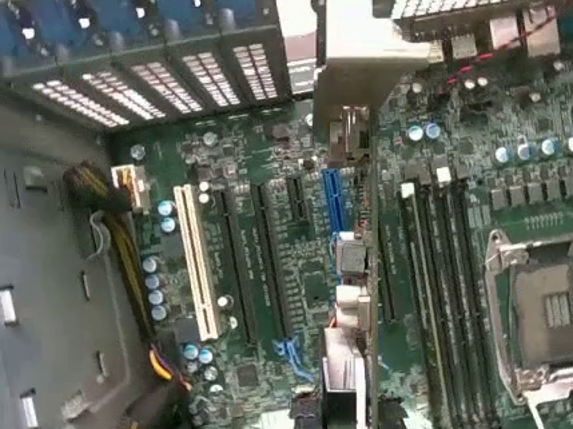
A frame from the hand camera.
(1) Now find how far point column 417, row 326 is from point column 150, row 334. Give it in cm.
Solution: 15.1 centimetres
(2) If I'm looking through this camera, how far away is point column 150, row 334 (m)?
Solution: 0.296 metres
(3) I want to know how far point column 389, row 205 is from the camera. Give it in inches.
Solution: 11.7 inches
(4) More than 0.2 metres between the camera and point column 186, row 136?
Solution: yes
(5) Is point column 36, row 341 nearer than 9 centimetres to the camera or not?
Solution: no
